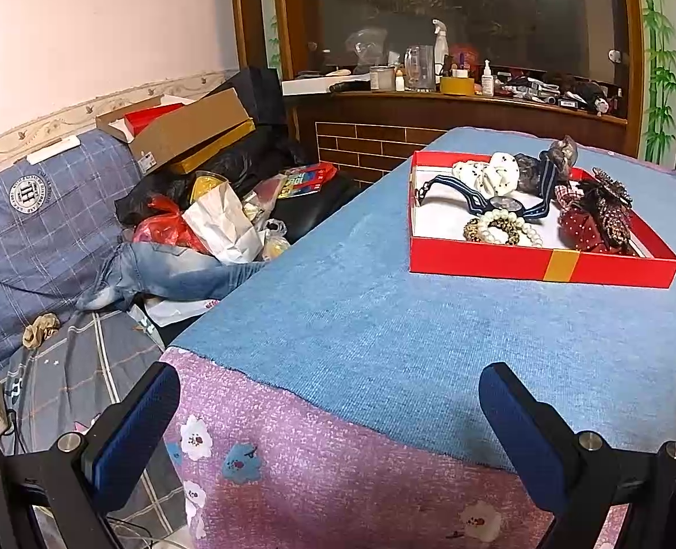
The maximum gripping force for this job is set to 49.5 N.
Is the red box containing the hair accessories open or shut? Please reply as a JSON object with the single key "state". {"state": "open"}
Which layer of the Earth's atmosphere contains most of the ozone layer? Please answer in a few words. The stratosphere
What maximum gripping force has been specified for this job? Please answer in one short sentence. The maximum gripping force is 49.5 N.
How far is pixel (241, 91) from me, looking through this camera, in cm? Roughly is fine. 125
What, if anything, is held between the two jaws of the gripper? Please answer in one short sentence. The gripper is not holding anything.
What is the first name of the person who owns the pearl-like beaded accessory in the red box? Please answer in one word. Unknown
